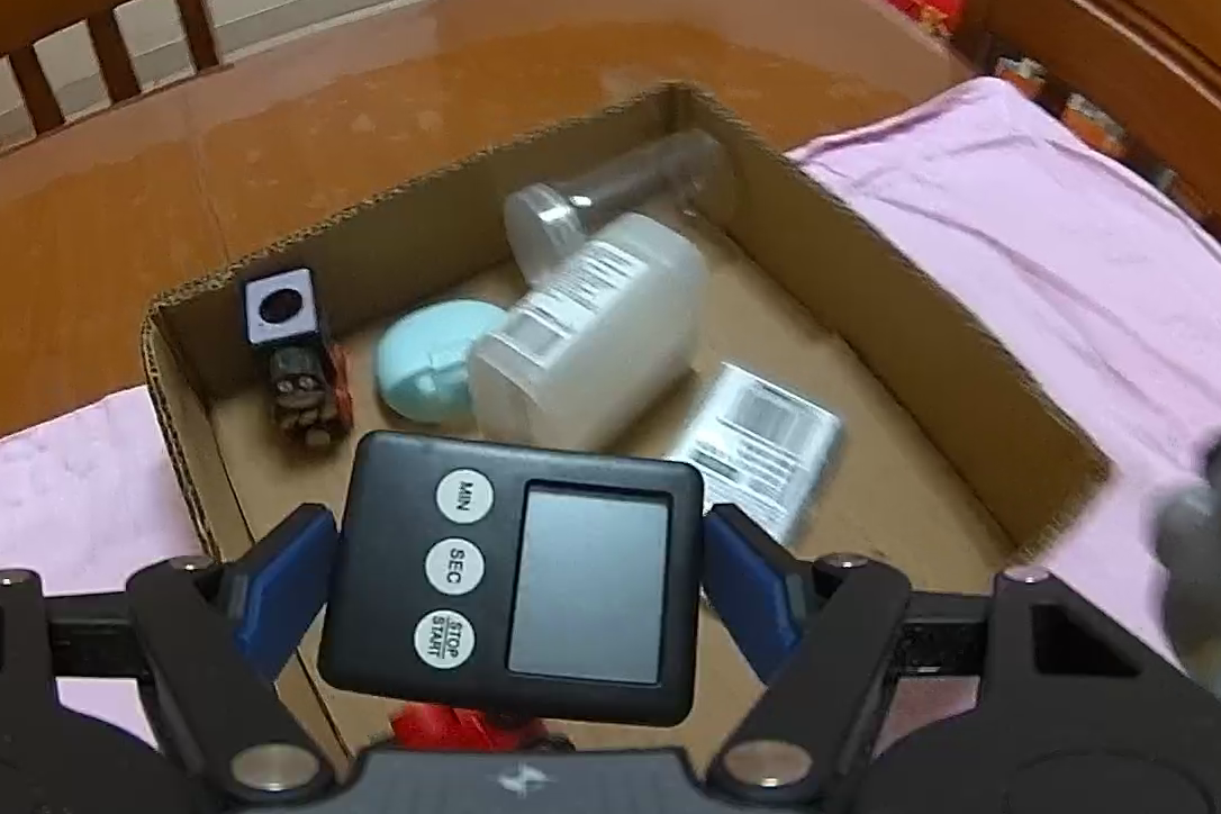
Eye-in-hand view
<question>Which side of the barcoded packet located at <768, 450> needs a block so the black digital timer can't slide sideways into it, left or right, from the camera's view?</question>
<answer>left</answer>
<question>Suppose a robot must pull the black toy train, not push it, so it ends up further off-centre in the image. Which side of the black toy train should the gripper hold, left or right?</question>
<answer>left</answer>
<question>Which way, right or left, should you tell someone standing behind the camera and facing the same way to turn so the black toy train is straight ahead?</question>
<answer>left</answer>
<question>Which side of the barcoded packet located at <768, 450>, right or left as the camera sees it, would you poke so that it slides farther from the black digital timer?</question>
<answer>left</answer>
<question>Would a stick that only spans the distance from the camera to the white bottle located at <588, 343> be long enough to touch the black digital timer from the camera?</question>
<answer>yes</answer>
